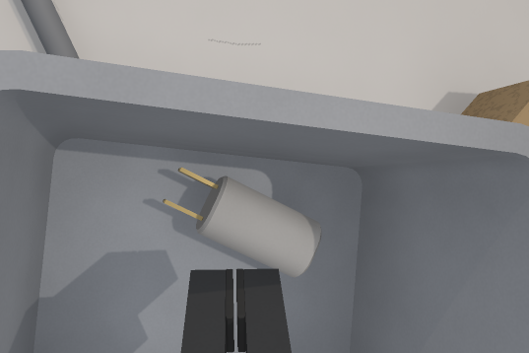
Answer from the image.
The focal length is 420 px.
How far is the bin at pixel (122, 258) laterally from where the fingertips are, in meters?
0.042 m to the left.
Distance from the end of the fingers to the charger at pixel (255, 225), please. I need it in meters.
0.032 m.
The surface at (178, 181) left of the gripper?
Yep.
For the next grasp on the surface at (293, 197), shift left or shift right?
Right.
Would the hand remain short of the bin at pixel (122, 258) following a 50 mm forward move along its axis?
Nope.
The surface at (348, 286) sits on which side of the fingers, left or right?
Right.
